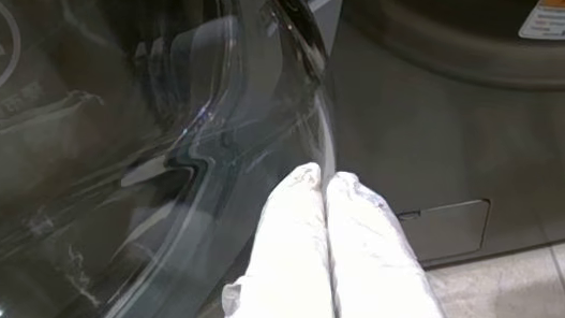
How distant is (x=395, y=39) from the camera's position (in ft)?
1.729

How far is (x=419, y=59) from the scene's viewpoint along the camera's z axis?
0.538m

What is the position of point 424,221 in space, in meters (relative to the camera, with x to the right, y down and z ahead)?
(0.138, 0.064, 0.709)

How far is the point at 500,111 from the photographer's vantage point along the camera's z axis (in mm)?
591

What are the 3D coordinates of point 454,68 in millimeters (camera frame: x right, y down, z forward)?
(126, -67, 550)

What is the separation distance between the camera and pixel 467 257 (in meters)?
0.778

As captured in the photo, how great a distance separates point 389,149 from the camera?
0.612m

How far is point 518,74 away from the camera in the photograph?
56.7cm

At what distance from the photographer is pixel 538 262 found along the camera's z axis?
2.552ft

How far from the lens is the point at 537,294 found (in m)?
0.759

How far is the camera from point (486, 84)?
0.563 metres
